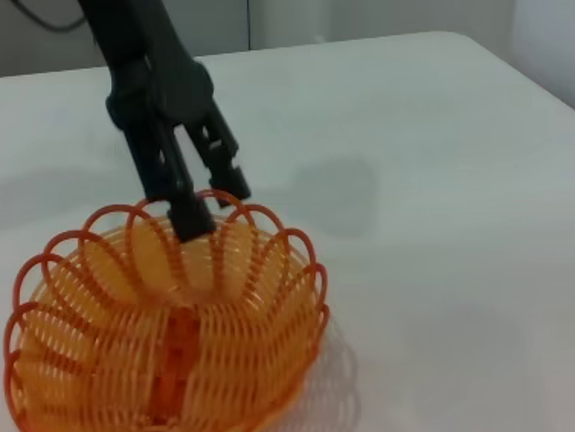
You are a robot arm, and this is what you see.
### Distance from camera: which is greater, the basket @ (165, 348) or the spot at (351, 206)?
spot at (351, 206)

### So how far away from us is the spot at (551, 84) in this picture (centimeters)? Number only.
81.2

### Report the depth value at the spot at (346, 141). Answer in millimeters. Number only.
685

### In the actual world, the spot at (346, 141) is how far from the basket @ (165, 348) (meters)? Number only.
0.283

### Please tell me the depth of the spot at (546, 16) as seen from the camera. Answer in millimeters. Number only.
801

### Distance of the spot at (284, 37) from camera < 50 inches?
No

